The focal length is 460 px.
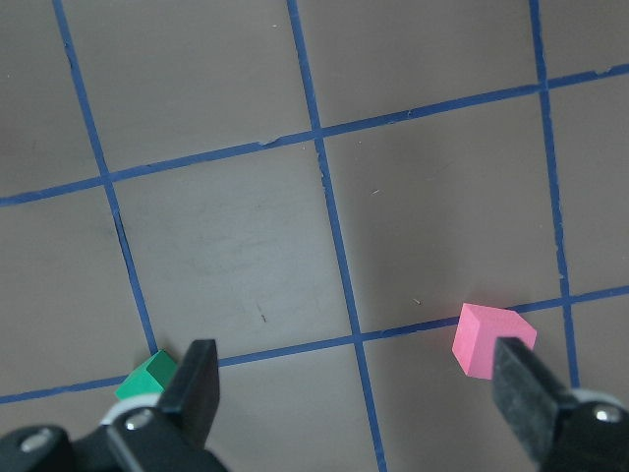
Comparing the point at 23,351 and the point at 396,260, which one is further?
the point at 23,351

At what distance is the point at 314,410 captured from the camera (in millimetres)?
553

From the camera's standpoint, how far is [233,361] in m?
0.54

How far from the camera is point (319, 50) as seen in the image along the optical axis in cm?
47.5

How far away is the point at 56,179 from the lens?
1.669 ft

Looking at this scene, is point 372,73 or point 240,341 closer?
point 372,73

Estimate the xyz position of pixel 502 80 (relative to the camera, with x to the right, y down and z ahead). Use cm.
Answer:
(18.7, -16.0, 47.6)

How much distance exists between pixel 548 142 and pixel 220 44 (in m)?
0.36

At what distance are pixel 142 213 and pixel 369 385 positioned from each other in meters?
0.33

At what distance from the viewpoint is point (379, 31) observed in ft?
1.54

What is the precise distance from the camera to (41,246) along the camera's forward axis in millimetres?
524

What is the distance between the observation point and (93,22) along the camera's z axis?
0.48 m

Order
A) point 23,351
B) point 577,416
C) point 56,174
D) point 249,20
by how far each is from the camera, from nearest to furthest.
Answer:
point 577,416
point 249,20
point 56,174
point 23,351

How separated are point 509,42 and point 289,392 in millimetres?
456

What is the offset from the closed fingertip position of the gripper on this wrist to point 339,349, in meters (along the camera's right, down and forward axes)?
(0.008, 0.096, 0.378)

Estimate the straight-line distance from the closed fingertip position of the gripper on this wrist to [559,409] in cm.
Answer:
6.9

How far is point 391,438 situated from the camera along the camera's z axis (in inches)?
21.92

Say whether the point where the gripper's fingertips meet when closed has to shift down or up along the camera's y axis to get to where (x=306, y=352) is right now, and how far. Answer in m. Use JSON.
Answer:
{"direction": "down", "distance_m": 0.100}

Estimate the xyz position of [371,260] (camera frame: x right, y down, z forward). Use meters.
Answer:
(0.055, 0.029, 0.516)

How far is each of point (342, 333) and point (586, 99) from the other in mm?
363

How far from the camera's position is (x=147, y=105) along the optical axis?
0.49m

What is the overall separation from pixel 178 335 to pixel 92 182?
198 millimetres

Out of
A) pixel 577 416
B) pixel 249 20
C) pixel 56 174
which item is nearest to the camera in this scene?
pixel 577 416

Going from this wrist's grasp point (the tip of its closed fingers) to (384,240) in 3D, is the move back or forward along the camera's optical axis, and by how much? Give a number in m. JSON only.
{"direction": "forward", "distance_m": 0.352}

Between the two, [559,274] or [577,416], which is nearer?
[577,416]

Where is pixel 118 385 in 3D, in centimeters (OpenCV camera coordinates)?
(-24.6, 18.3, 55.3)

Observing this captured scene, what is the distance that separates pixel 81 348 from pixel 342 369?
312 millimetres
